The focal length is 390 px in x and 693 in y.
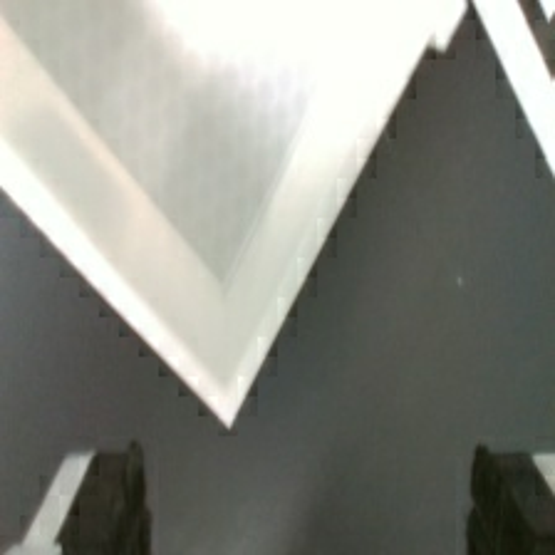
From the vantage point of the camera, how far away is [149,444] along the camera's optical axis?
6.08 inches

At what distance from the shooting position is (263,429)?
0.529 feet

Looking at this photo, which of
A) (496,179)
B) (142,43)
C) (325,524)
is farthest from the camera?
(325,524)

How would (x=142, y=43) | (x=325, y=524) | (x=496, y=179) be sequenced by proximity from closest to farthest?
1. (x=142, y=43)
2. (x=496, y=179)
3. (x=325, y=524)

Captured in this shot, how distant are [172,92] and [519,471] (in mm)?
110

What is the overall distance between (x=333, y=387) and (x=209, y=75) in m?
0.084

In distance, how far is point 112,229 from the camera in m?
0.114

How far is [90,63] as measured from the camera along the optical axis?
0.120m

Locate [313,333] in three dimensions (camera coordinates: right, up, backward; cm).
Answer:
(1.3, -1.3, -15.4)

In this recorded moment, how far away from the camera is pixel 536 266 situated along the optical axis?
0.537 ft

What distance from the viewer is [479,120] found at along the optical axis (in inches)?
5.74

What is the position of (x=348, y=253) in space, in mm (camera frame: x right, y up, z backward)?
(25, 4, -149)

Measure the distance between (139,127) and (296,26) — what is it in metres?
0.054

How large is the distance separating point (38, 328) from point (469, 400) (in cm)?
17.3

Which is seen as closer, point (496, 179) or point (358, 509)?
point (496, 179)

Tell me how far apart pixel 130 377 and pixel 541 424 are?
0.183 m

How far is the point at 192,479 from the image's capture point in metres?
0.161

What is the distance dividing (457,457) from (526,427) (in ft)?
0.113

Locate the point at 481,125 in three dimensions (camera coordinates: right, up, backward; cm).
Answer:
(7.5, 3.1, -14.6)

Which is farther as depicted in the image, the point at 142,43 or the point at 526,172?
the point at 526,172

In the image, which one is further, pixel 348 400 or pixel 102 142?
pixel 348 400

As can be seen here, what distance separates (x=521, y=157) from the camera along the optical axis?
0.152 meters

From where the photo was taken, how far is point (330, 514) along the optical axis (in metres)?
0.176
